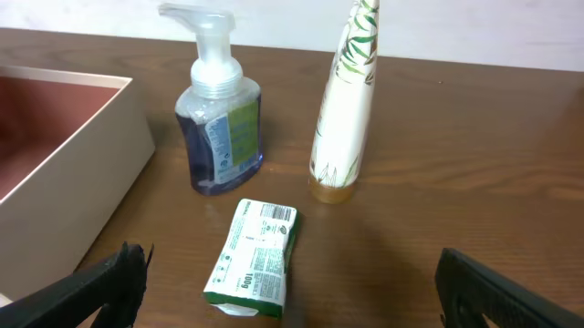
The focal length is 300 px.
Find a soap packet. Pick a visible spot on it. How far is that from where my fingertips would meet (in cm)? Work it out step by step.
Where the fingertips would meet: pixel (288, 271), depth: about 9.5 cm
Soap packet: pixel (244, 291), depth: about 19.9 cm
Forward = object depth - fingertip depth = 19.9 - 9.5 = 10.4 cm
Right of the fingertips: about -3.0 cm
Down from the fingertips: about 5.2 cm
Distance = sqrt(forward^2 + right^2 + down^2) = sqrt(10.4^2 + (-3.0)^2 + 5.2^2) = 12.0 cm
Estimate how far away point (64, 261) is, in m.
0.226
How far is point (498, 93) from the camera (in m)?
0.483
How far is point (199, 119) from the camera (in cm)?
23.8
